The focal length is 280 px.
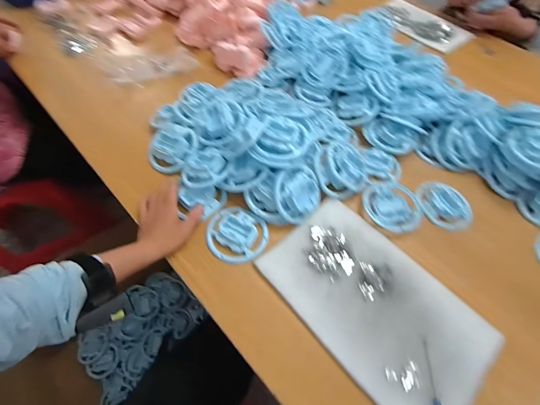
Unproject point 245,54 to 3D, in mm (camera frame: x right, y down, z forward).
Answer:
(-60, -365, 698)

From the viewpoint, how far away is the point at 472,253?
664mm

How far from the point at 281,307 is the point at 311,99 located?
48.5 centimetres

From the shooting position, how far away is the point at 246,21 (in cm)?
74.2

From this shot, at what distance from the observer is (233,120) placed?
1.766 feet

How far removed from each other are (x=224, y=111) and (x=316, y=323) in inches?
15.95

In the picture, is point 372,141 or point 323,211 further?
point 372,141

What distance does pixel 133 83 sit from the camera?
684mm

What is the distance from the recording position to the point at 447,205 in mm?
527

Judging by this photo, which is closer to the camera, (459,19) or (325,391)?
(325,391)

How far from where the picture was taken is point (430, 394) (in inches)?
14.46

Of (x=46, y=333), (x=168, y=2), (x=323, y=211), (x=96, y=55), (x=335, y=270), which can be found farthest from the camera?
(x=168, y=2)

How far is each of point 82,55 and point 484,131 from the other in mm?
993

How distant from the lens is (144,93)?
2.331 ft

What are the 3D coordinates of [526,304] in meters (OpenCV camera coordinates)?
(0.505, 0.199, 0.548)

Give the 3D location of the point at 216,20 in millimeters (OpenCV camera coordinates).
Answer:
(-140, -476, 740)

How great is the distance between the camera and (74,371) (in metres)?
1.056

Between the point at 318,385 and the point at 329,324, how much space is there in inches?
3.14

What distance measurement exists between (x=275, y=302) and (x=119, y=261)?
233mm

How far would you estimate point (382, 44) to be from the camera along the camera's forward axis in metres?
0.693

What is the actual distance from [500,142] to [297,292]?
497 millimetres

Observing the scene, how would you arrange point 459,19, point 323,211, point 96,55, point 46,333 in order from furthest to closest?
point 459,19
point 96,55
point 323,211
point 46,333

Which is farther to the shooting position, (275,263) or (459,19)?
(459,19)
